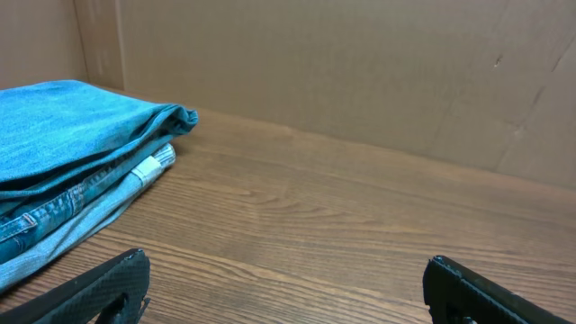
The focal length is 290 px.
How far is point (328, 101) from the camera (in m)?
0.597
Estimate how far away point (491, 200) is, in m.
0.508
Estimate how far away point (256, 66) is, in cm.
58.3
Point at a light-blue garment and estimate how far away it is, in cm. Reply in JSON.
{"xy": [103, 211], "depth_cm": 30.4}
